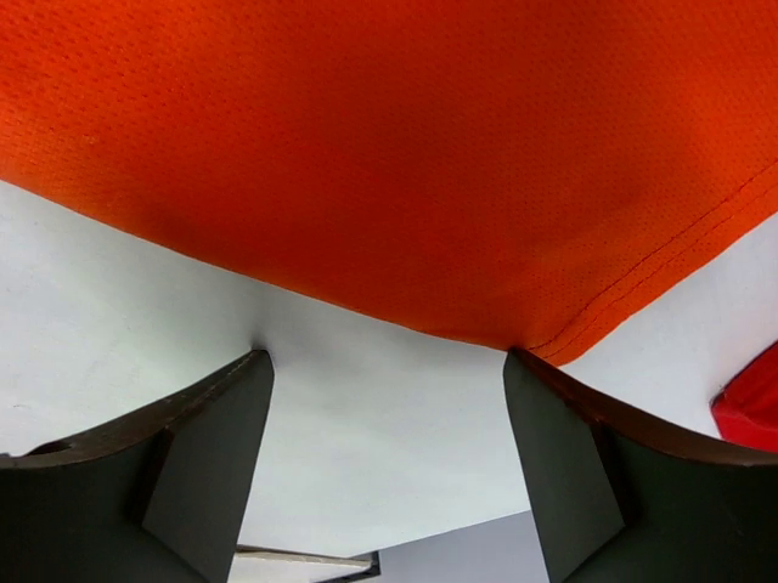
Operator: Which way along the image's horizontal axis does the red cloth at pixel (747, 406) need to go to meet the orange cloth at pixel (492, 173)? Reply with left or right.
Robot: left
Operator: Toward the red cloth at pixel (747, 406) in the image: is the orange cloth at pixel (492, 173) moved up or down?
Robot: down
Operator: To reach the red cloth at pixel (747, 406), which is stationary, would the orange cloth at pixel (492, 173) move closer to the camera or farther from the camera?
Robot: farther
